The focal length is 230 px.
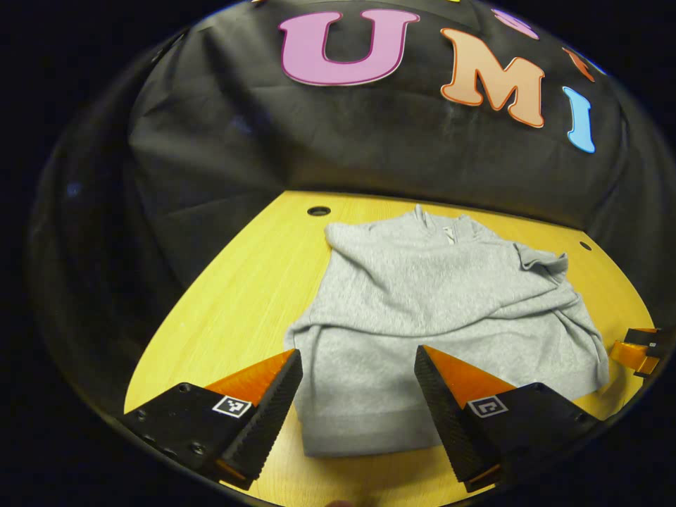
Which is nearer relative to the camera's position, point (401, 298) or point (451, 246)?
point (401, 298)

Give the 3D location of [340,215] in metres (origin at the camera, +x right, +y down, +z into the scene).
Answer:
(0.004, -0.094, 0.481)

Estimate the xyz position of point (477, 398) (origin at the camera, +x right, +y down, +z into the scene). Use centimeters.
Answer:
(5.8, 7.1, 6.3)

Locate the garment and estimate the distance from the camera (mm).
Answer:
(431, 317), 220 mm

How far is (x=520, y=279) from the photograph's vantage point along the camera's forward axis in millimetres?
239

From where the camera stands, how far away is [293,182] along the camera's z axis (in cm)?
56.9

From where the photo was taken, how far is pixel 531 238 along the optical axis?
0.425 m

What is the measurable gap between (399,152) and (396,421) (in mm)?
566

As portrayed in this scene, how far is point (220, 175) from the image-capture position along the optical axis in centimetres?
50.6

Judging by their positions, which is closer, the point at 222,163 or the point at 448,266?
the point at 448,266

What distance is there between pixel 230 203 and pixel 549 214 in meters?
0.988

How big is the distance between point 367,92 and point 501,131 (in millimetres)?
345

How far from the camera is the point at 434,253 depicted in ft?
0.918

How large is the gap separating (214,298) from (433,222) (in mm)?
410

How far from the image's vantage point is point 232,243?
0.388 m

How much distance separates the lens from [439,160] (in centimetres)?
47.6

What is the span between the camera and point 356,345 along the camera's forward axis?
8.02 inches

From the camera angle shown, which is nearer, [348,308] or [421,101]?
[348,308]
